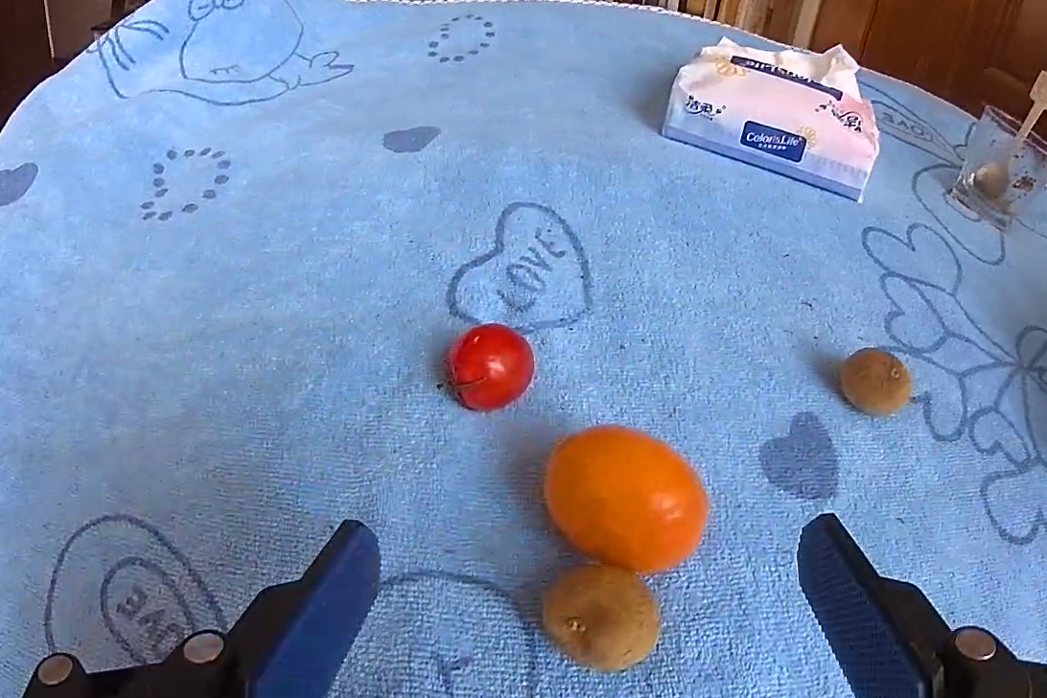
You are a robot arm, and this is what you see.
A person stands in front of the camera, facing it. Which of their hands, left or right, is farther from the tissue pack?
Right
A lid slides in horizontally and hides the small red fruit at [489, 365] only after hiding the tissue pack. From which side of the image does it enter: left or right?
Right
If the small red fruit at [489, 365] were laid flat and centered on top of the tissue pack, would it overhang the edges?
No
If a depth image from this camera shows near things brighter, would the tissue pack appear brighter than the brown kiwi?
No
